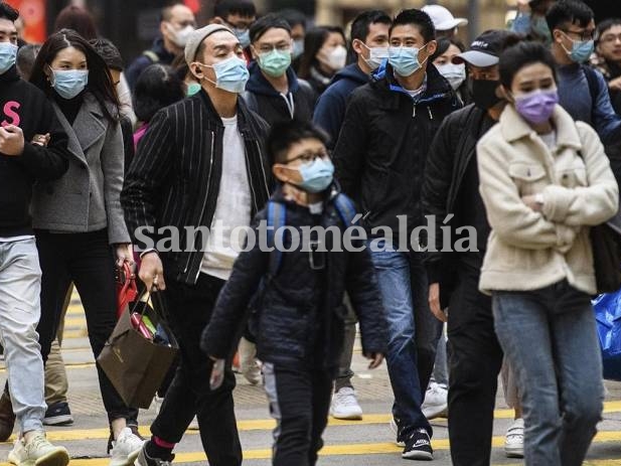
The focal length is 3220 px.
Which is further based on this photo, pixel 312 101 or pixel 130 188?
pixel 312 101

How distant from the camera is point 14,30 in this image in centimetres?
1544

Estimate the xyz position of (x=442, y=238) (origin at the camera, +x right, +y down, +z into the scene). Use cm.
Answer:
(55, 2, 1335)

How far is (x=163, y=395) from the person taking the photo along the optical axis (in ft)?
60.1

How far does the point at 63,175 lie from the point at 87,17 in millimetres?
4564

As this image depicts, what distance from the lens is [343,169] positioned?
16.5 m

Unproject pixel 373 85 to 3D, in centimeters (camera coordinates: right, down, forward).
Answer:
(33, -76, 1663)

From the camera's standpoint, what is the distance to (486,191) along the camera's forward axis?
1224cm

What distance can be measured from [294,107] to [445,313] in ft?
22.6

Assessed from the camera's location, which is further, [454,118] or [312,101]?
[312,101]

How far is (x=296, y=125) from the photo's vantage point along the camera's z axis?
1267cm

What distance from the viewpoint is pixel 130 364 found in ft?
47.2

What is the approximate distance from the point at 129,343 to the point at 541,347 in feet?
9.12

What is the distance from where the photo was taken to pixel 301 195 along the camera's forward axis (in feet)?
41.2

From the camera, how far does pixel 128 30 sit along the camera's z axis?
230ft

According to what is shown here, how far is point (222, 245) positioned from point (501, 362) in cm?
142

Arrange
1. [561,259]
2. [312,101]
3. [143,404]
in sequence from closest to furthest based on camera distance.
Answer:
1. [561,259]
2. [143,404]
3. [312,101]

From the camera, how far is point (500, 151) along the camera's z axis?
12243mm

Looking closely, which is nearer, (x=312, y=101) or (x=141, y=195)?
(x=141, y=195)

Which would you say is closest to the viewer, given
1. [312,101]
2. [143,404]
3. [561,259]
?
[561,259]

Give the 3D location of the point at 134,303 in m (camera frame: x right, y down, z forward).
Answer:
(-0.83, 0.33, 15.16)

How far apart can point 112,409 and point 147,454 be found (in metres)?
1.37

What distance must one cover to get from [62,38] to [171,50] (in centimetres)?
1136
